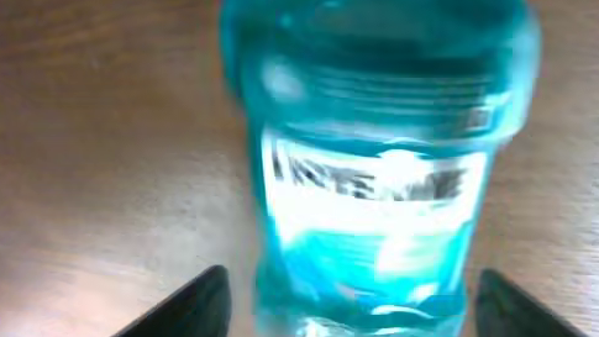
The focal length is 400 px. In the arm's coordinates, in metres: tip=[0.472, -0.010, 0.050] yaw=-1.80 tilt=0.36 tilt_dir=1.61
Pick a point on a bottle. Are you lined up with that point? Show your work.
Bottle: at (373, 168)
Going straight down, the gripper lands at: (367, 250)
Offset right in the picture: about 0.000 m
Offset up in the picture: about 0.025 m
Picture right, in the arm's axes = (cos(yaw), sin(yaw)) = (cos(-1.80), sin(-1.80)) = (-0.227, -0.974)
Picture up, in the arm's axes = (-sin(yaw), cos(yaw)) = (0.974, -0.227)
Move = offset right * picture right + offset up * picture up = 0.000 * (-0.227, -0.974) + 0.025 * (0.974, -0.227) = (0.024, -0.006) m
Target = tip + move = (0.472, -0.010) + (0.024, -0.006) = (0.496, -0.016) m
Length of the move = sqrt(0.024^2 + (-0.006)^2) = 0.025 m
Lined up (within 0.02 m)? 0.025 >= 0.02, so no
